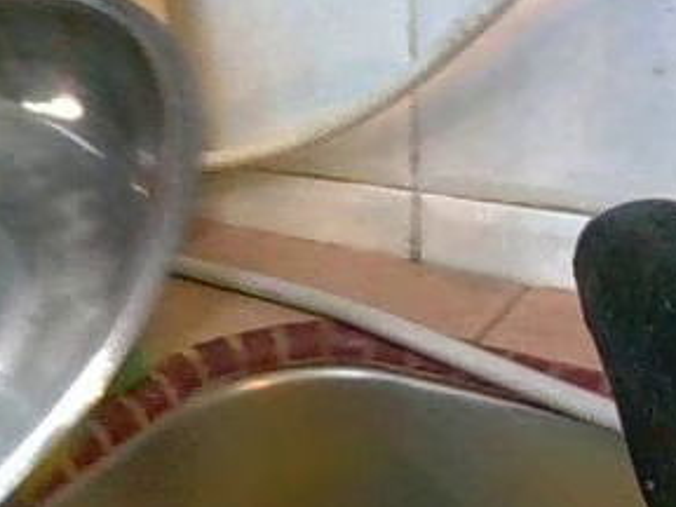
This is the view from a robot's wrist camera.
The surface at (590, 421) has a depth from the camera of thirty-five centimetres.
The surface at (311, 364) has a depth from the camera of forty centimetres.
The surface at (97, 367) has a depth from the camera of fourteen centimetres.
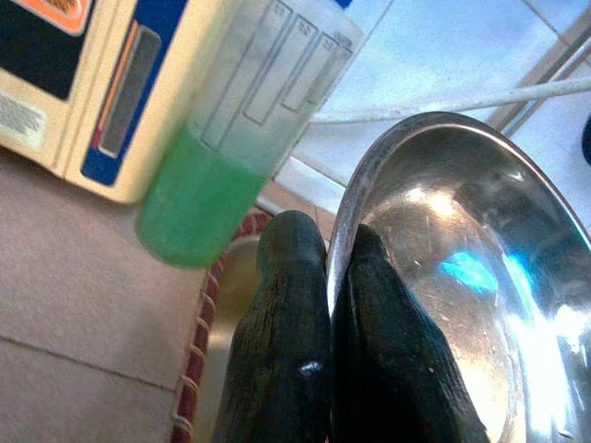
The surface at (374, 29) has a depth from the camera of thirty-four centimetres.
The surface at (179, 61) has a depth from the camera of seventeen centimetres.
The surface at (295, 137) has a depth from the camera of twenty-one centimetres.
